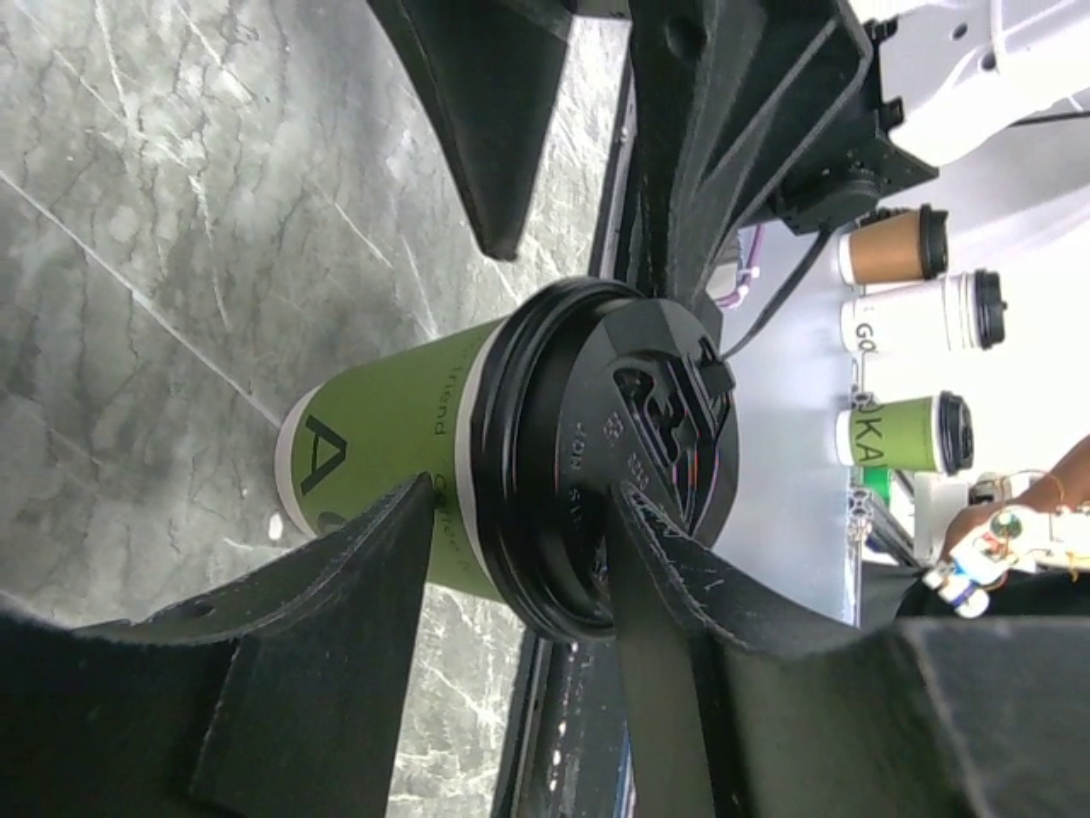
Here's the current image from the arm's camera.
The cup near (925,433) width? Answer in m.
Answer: ~0.071 m
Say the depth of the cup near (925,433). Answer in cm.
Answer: ~66.8 cm
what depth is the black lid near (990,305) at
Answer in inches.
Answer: ~27.0 in
